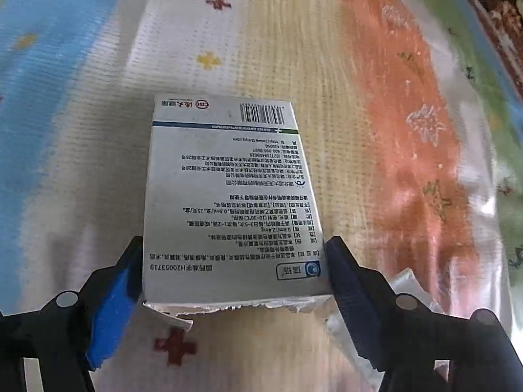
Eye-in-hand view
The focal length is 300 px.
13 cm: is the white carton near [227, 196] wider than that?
No
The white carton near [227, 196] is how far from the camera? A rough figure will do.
Around 12 cm
